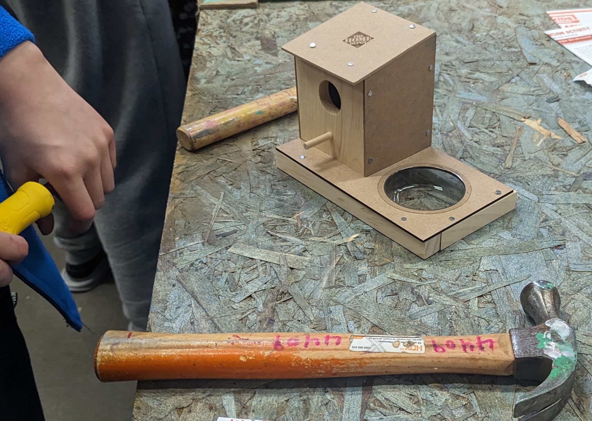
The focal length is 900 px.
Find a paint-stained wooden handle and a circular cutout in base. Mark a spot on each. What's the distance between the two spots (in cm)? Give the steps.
Paint-stained wooden handle: at (293, 357), depth ≈ 59.5 cm
Circular cutout in base: at (424, 188), depth ≈ 76.0 cm
Gap in the image plane ≈ 15.9 cm
Depth gap = 76.0 - 59.5 = 16.5 cm
Straight-line distance = √(gap in the image plane² + depth gap²) = √(15.9² + 16.5²) = 22.9 cm
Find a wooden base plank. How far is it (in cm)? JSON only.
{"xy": [357, 208], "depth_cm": 72.2}
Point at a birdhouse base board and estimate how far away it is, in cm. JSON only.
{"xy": [391, 215], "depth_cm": 69.7}
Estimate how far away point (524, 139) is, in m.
0.789
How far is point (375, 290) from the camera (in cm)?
66.2
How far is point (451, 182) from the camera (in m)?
0.748
